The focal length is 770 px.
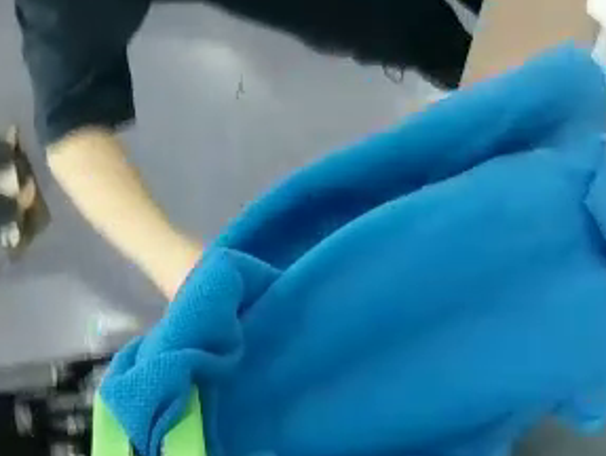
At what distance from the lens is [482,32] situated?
873 mm

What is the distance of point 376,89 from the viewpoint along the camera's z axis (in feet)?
6.47

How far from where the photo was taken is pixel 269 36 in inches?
85.40

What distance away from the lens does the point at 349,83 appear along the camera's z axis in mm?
2018

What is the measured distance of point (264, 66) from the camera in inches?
85.54

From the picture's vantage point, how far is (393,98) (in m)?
1.94

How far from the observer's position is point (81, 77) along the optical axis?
70.2 cm

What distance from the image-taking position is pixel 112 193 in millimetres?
719
